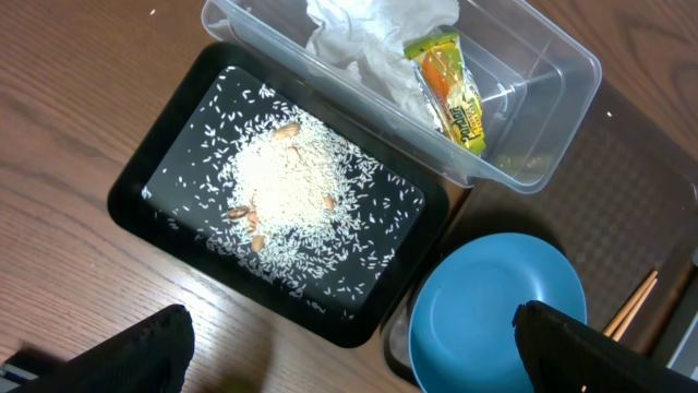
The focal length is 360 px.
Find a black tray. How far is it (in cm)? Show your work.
Position in the image: (142, 218)
Edge pixels: (157, 120), (414, 274)
Size in the image = sqrt((414 - 157)^2 + (274 - 120)^2) = 300 px
Actual size: about 29.8 cm
Distance = focal length * actual size / size in the image = 360 * 29.8 / 300 = 35.8 cm
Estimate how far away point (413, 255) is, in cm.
38.4
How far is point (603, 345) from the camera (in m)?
0.067
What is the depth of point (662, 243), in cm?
44.8
